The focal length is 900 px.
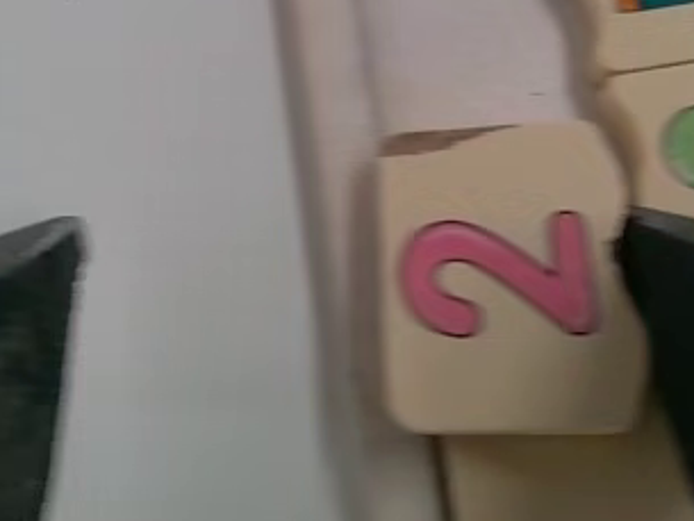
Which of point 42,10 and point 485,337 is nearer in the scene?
point 485,337

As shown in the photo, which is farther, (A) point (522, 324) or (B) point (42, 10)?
(B) point (42, 10)

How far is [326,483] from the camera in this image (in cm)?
12.1

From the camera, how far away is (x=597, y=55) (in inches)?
4.72

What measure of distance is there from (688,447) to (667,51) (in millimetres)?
52

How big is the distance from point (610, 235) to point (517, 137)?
0.052 ft

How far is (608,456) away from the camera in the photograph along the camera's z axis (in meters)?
0.106

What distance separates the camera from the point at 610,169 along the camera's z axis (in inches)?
4.26

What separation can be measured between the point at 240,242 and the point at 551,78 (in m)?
0.050

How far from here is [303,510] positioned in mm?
121

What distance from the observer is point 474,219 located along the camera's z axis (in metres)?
0.107

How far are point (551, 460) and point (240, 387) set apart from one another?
0.042 metres

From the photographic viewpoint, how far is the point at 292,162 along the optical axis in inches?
5.09

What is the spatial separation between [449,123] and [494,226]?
26 millimetres

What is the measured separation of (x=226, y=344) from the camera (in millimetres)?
126

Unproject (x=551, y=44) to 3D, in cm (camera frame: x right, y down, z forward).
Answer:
(2.9, -3.1, 12.9)

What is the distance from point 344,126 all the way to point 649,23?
0.043 meters

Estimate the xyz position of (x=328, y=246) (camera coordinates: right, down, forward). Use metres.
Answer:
(-0.003, -0.002, 0.126)

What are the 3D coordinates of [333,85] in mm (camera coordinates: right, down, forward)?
(-2, -26, 131)

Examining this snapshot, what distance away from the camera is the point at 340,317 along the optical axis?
0.408 ft
